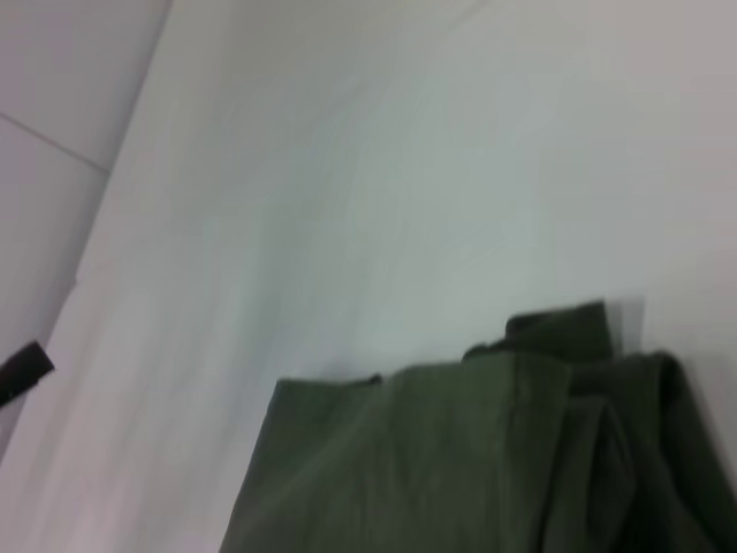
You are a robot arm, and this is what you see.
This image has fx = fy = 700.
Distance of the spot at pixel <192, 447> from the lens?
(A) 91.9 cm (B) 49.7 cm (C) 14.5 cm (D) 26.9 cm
B
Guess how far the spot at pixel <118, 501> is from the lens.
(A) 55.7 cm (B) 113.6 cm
A
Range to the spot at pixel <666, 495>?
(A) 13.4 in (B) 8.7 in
B
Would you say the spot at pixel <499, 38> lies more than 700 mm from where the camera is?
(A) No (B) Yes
A
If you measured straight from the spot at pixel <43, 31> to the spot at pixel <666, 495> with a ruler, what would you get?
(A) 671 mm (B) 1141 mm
B
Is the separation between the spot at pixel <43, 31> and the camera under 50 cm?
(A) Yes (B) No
B
